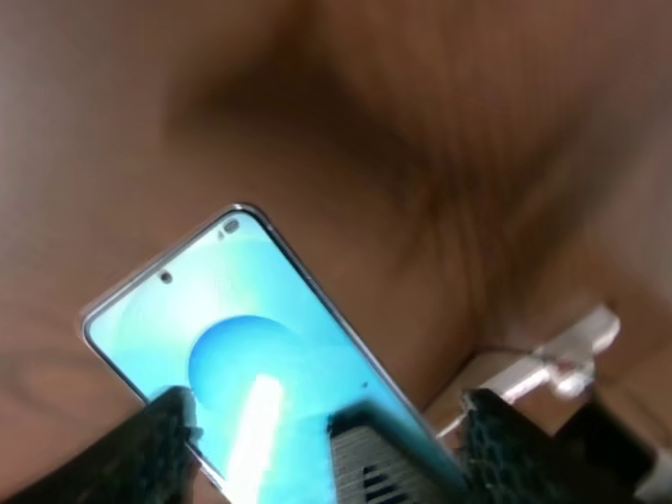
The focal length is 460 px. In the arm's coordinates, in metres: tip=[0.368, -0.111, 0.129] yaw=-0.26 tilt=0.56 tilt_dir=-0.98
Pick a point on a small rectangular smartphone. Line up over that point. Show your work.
Small rectangular smartphone: at (221, 324)
Where the gripper would land: (237, 231)
Gap right in the image ≈ -0.013 m
Gap up in the image ≈ -0.026 m
Image right, in the arm's axes = (cos(yaw), sin(yaw)) = (cos(-0.26), sin(-0.26)) = (0.966, -0.257)
Image up, in the arm's axes = (-sin(yaw), cos(yaw)) = (0.257, 0.966)
Move = gap right × image right + gap up × image up = -0.013 × (0.966, -0.257) + (-0.026) × (0.257, 0.966) = (-0.019, -0.022) m
New position = tip + move = (0.368, -0.111) + (-0.019, -0.022) = (0.349, -0.133) m
Length of the move = √((-0.019)² + (-0.022)²) = 0.029 m
Lined up to begin with (within 0.02 m)? 0.029 ≥ 0.02, so no
